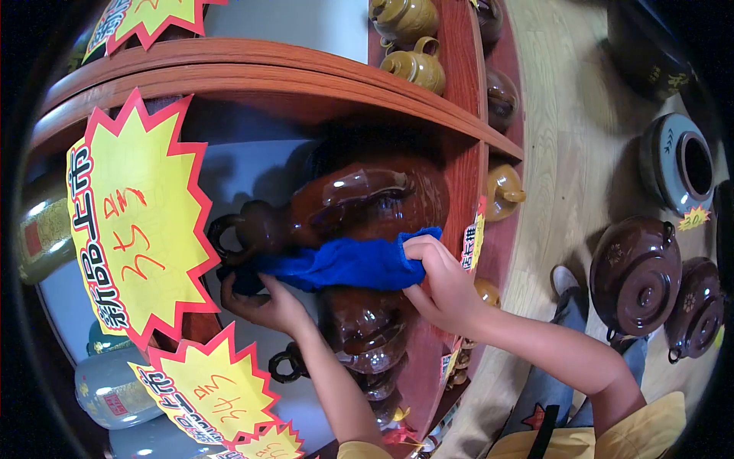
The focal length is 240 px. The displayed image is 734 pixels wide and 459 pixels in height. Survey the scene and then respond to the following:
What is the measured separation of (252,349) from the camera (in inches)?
6.09

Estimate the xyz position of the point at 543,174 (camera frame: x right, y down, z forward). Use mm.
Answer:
(608, -245, 680)

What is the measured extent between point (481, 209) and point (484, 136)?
14.4 cm

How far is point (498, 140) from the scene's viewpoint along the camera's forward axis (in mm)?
440

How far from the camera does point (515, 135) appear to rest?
2.292ft

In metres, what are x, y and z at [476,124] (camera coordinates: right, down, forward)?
(0.171, -0.202, 0.343)

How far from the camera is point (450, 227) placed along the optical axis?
0.464 metres

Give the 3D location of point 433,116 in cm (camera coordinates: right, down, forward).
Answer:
(6.8, -14.9, 24.6)

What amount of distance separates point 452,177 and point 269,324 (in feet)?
1.311

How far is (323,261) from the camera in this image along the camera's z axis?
0.284 metres

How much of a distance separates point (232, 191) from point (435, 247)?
0.347m

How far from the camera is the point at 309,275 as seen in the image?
10.85 inches

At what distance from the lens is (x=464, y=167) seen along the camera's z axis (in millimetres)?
408

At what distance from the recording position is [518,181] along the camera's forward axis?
656 mm

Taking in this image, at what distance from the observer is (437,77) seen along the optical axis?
12.70 inches

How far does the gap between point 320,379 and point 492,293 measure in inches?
31.24
